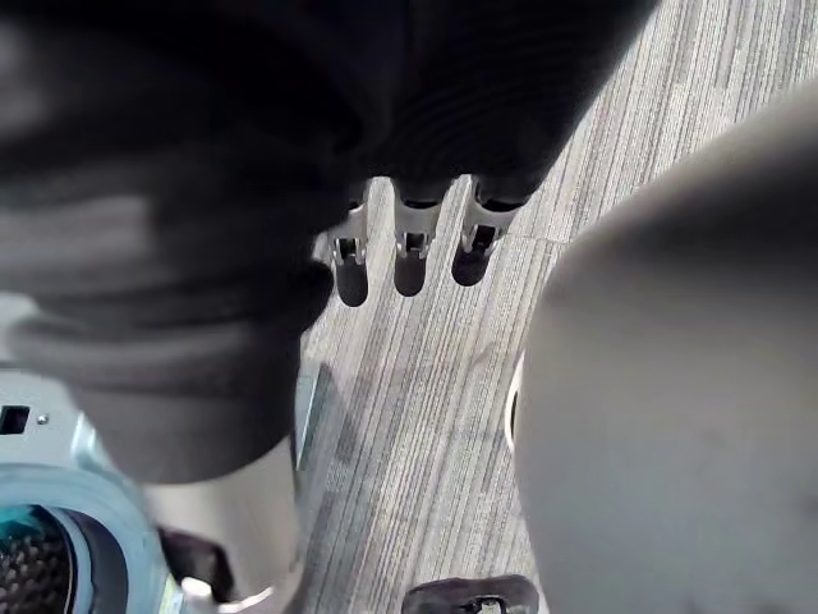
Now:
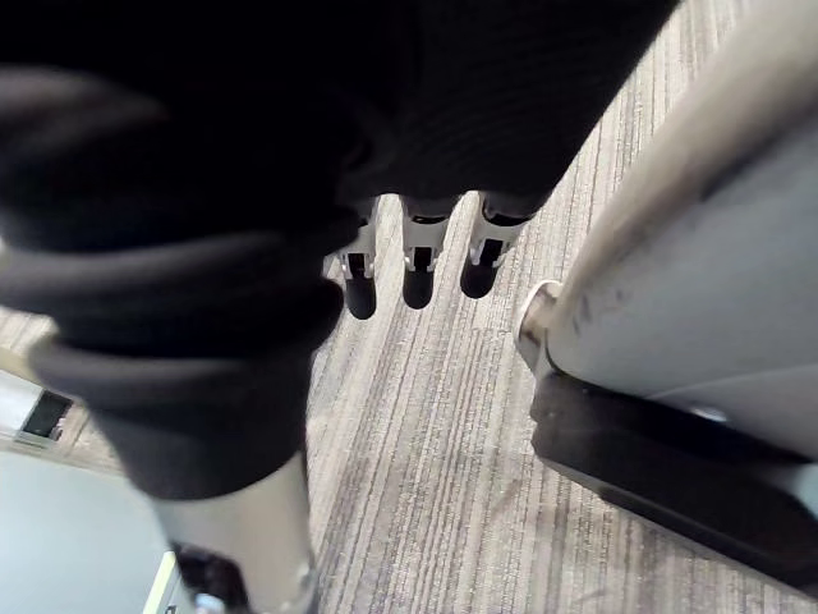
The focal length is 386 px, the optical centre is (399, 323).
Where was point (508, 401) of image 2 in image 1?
[492, 286]
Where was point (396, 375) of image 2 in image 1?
hidden
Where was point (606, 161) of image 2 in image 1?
hidden
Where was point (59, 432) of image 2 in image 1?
hidden
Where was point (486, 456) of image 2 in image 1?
[474, 324]
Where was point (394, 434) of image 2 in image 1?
[406, 308]
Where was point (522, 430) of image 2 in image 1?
[500, 307]
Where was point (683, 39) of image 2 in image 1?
out of view
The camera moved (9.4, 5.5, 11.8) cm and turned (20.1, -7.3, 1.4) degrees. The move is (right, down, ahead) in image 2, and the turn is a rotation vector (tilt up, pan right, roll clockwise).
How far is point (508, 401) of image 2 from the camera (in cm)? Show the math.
In image 1: (492, 286)
Lens distortion: small
Corrected for the turn = (492, 286) rotated by (-20.1, 7.3, -1.4) degrees = (551, 422)
Parallax in x = 551 - 508 = 43 px
Pixels from centre = 551 - 399 = 152 px
Depth = (focal length * move right - pixels from centre * move ahead) / parallax = (386 * 9.4 - 152 * 11.8) / 43 = (3628.4 - 1793.6) / 43 = 1834.8 / 43 = 42.7 cm
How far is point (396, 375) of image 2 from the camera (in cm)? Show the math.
In image 1: hidden, so can't triangulate
Estimated depth ≈ 48.7 cm
